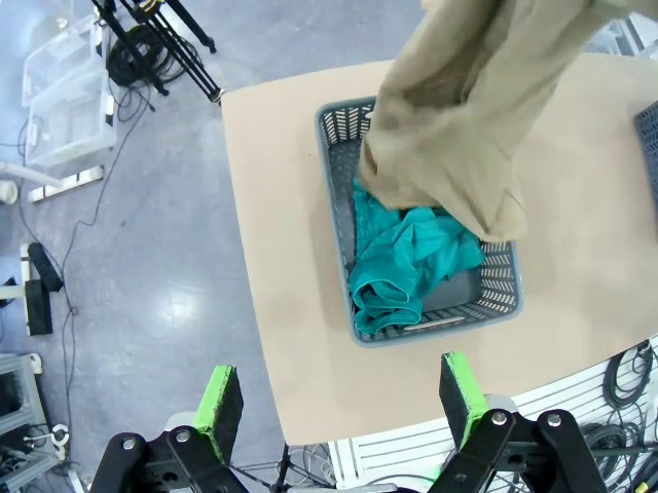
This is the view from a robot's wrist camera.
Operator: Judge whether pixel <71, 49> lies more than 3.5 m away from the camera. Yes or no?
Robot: no
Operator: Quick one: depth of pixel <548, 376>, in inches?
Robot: 21 in
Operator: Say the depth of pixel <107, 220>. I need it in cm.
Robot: 148 cm
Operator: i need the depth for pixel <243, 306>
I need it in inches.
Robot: 57 in
